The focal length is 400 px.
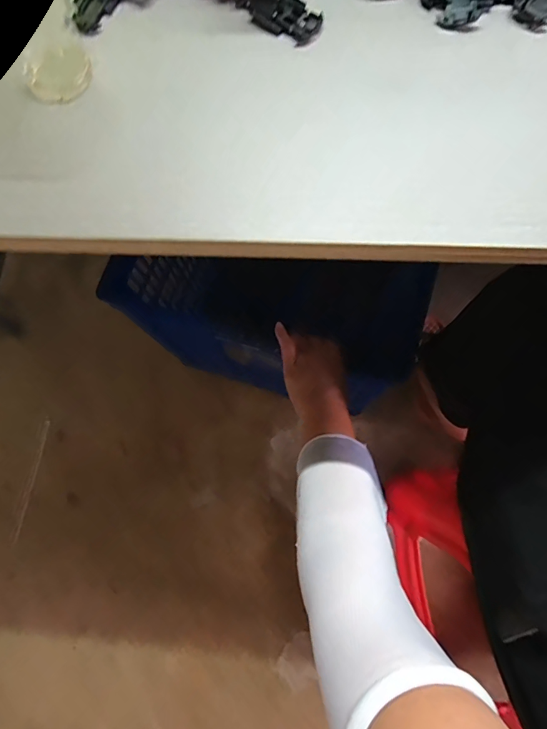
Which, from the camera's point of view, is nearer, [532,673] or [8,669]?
[532,673]

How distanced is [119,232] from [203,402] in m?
0.726

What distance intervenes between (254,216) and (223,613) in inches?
34.25

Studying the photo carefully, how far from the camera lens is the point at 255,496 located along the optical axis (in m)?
0.883

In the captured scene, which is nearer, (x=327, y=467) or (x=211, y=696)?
(x=327, y=467)

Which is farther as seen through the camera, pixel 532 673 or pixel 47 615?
pixel 47 615

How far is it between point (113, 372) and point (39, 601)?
0.519m

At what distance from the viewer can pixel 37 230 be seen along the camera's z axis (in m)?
0.241

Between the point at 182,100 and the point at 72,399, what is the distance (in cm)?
86.1

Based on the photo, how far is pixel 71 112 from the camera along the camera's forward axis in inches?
10.30

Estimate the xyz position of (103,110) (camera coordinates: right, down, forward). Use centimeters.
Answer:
(-11.2, -16.7, 26.1)

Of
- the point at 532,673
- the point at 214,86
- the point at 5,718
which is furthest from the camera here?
the point at 5,718

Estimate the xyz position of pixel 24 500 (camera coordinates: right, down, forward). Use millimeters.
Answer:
(-571, 313, 910)

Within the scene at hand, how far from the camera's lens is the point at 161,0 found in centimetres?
27.9

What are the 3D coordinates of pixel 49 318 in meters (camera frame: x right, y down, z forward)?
(-0.552, -0.113, 0.978)

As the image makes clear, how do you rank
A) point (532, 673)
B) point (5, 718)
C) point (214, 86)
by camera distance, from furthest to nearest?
point (5, 718)
point (532, 673)
point (214, 86)

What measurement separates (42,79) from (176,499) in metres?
0.797

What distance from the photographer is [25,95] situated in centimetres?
26.2

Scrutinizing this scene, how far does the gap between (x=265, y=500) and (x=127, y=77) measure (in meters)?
0.791

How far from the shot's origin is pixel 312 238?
0.230 meters

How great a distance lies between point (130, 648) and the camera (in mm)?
836

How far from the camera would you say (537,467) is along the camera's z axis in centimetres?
34.7

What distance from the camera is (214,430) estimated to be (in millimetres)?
924
